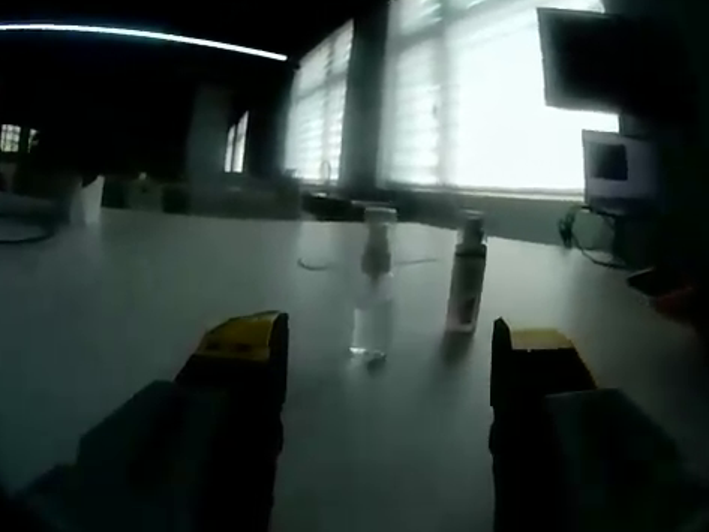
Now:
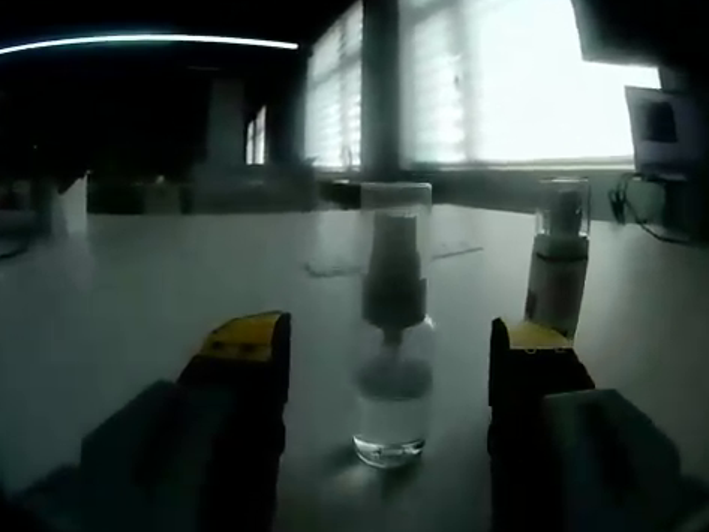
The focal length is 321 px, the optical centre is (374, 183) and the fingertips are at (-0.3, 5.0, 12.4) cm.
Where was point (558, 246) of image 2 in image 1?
[468, 251]
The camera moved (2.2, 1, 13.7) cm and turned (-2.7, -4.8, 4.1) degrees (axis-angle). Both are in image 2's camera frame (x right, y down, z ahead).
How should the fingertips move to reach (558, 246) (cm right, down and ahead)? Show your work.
In image 1: (468, 251)
Lens distortion: too large to triangulate
Depth by eye ≈ 14.0 cm
Right of the camera ≈ 9.2 cm
Down from the camera ≈ 3.2 cm
Offset = (right, down, depth) - fingertips = (9.2, 3.2, 14.0) - (-0.3, 5.0, 12.4) = (9.5, -1.8, 1.6) cm
Is that point where the fingertips would close? no
